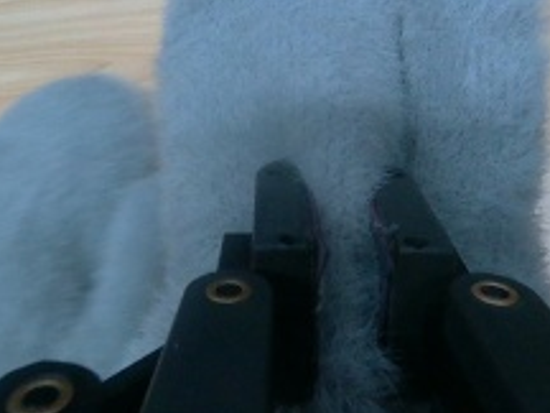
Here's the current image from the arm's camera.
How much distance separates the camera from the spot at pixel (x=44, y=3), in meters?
0.29 meters
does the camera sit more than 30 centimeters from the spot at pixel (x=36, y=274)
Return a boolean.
false
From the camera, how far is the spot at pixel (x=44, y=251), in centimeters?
18 centimeters
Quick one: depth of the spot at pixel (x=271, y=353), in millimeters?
64 millimeters
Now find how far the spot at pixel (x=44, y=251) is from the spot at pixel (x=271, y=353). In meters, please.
0.14 meters
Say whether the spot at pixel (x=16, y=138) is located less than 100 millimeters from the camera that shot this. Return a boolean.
false
